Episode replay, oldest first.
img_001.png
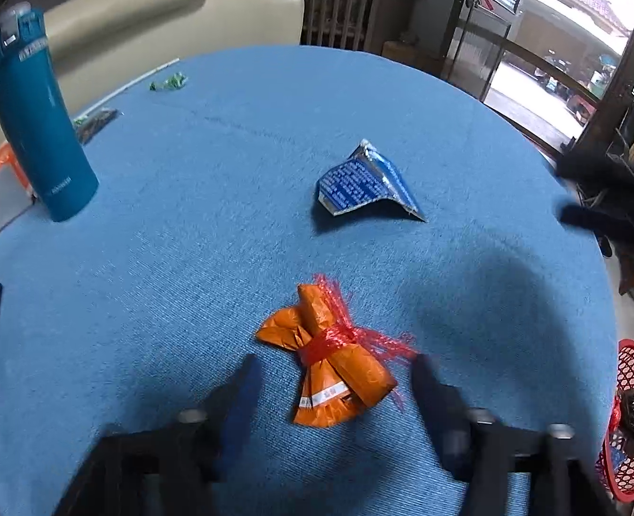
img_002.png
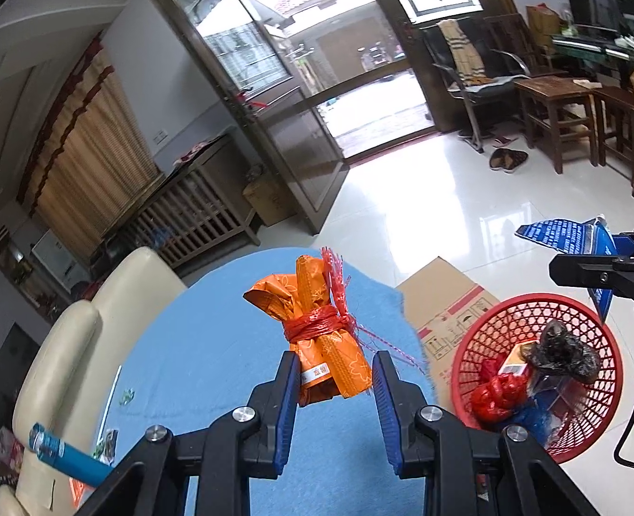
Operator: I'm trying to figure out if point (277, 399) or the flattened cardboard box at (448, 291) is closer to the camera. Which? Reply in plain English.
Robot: Comparing point (277, 399) and the flattened cardboard box at (448, 291), the smaller distance from the camera belongs to point (277, 399).
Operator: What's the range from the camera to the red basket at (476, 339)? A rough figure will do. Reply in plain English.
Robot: The distance between the camera and the red basket at (476, 339) comes out to 14 inches.
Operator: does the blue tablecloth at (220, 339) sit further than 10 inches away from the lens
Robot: yes
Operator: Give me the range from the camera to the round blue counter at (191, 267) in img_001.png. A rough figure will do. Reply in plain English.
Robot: The round blue counter at (191, 267) in img_001.png is at a depth of 7 inches.
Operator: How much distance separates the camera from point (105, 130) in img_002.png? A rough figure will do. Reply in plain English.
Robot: The estimated depth of point (105, 130) in img_002.png from the camera is 88 inches.
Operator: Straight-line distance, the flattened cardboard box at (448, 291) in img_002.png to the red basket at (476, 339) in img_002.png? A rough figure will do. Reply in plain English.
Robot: The estimated distance from the red basket at (476, 339) in img_002.png to the flattened cardboard box at (448, 291) in img_002.png is 9 inches.
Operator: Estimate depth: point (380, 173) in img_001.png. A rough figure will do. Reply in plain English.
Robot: Point (380, 173) in img_001.png has a depth from the camera of 8 inches.
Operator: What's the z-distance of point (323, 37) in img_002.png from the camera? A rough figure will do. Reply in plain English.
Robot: Relative to the camera, point (323, 37) in img_002.png sits at a depth of 80 inches.
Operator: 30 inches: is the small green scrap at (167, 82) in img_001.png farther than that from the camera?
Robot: no
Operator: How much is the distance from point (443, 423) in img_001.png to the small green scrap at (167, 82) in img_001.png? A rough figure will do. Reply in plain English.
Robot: The small green scrap at (167, 82) in img_001.png lies at a distance from point (443, 423) in img_001.png of about 21 inches.
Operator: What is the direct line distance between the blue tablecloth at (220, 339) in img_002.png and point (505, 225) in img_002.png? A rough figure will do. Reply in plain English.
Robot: A string stretched from the blue tablecloth at (220, 339) in img_002.png to point (505, 225) in img_002.png would measure 50 inches.
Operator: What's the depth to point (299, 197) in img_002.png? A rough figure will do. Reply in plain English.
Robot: Seen from the camera, point (299, 197) in img_002.png lies at a depth of 71 inches.
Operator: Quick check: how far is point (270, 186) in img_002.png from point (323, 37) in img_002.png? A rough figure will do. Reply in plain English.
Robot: Measured point to point, point (270, 186) in img_002.png and point (323, 37) in img_002.png are 58 inches apart.
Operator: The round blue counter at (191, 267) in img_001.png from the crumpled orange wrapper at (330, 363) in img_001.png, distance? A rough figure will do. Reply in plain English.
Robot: Straight-line distance, the round blue counter at (191, 267) in img_001.png to the crumpled orange wrapper at (330, 363) in img_001.png: 4 inches.
